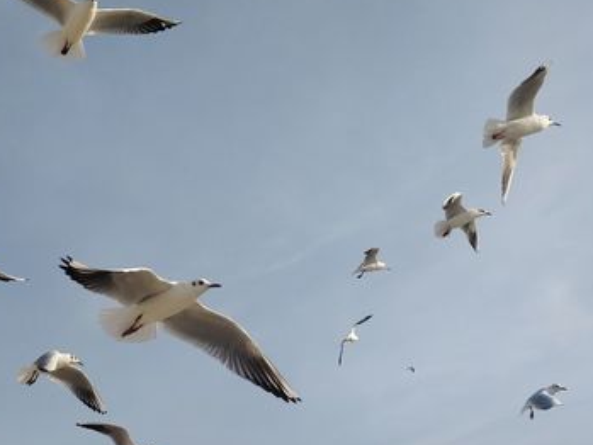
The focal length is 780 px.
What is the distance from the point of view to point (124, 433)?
13143mm

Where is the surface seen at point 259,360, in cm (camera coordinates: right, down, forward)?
(-38, 140, 791)

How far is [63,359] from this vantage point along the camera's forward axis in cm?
1206

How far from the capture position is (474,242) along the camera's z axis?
15969 millimetres

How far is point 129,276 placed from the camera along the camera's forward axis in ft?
23.3

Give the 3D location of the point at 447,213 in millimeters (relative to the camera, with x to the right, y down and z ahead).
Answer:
(2906, -178, 15188)

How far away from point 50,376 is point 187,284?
6.13 metres

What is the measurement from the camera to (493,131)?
521 inches

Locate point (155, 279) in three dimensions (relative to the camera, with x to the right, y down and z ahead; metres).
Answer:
(-1.30, 0.52, 7.18)

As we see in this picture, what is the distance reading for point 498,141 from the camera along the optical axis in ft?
44.1

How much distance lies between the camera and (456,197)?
49.2ft

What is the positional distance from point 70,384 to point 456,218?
7688mm

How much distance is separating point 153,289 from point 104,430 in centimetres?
665

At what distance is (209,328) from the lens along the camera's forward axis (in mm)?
7965

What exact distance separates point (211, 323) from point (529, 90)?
7644 mm

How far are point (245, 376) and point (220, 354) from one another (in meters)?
0.39

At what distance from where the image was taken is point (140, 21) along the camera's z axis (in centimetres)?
1226
